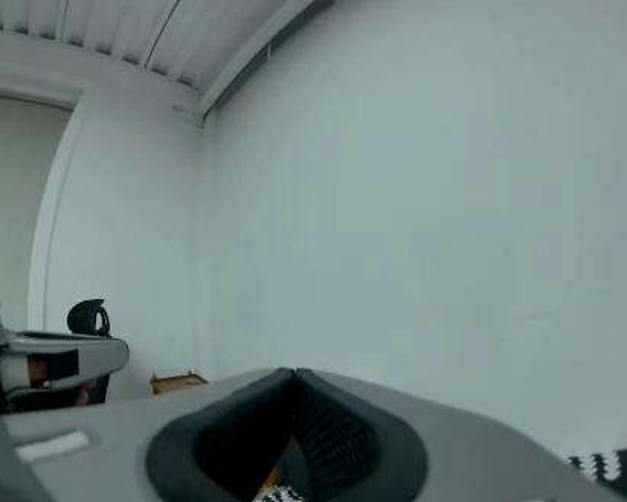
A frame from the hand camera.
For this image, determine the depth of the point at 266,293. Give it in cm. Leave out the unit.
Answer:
102.1
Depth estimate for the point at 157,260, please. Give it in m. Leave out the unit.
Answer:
1.247
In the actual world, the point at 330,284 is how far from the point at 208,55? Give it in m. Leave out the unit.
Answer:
1.905
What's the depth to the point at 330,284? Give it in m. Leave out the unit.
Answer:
0.817
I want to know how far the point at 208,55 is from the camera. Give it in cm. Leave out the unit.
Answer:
136.8
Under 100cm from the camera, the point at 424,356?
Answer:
Yes
